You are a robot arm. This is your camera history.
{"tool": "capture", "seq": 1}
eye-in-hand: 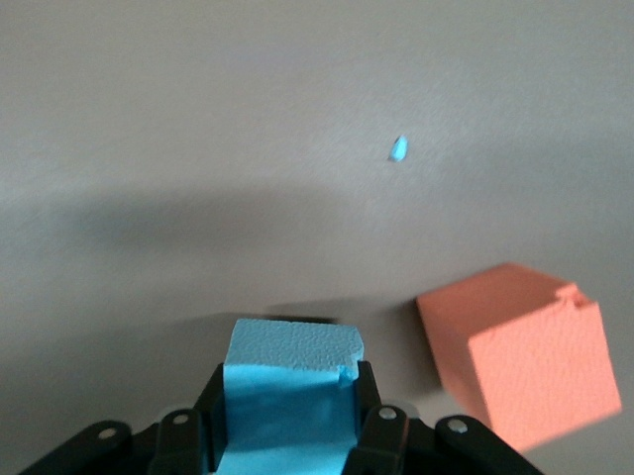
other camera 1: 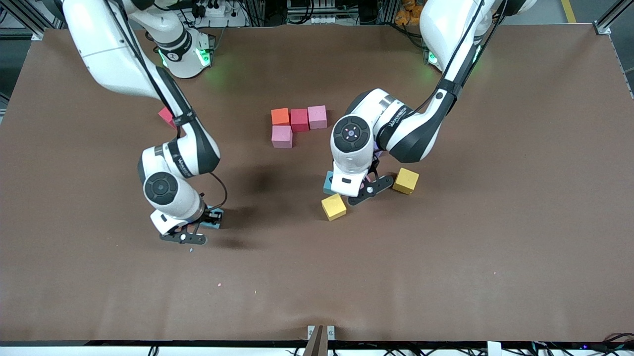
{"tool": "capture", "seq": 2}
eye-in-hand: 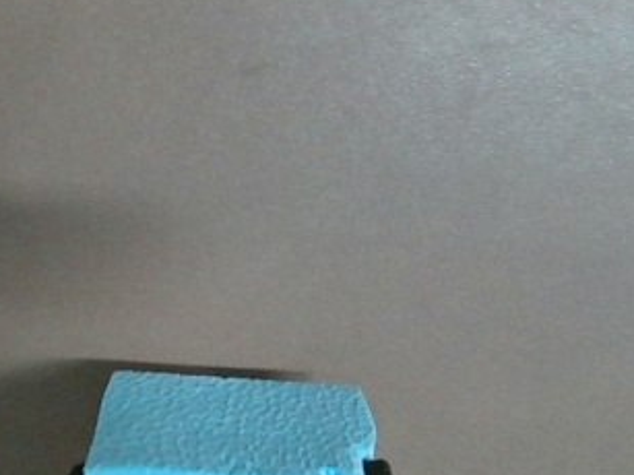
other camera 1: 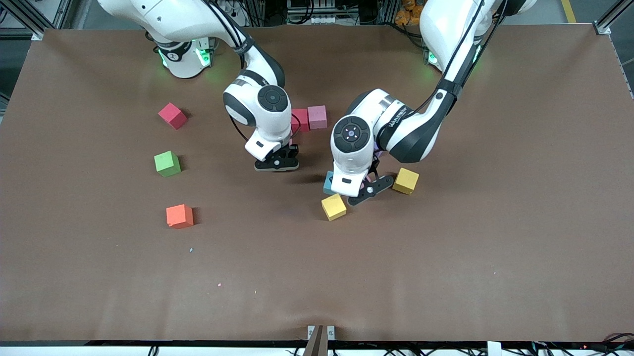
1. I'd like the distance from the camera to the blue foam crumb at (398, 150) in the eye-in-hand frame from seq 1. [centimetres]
I'd say 20.1 cm.
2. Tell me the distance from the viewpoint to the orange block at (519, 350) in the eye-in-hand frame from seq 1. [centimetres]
Its depth is about 16.4 cm.
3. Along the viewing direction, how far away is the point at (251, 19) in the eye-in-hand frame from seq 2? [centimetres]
20.5 cm.
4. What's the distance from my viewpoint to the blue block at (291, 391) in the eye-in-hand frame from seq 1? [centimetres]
It's roughly 13.5 cm from the lens.
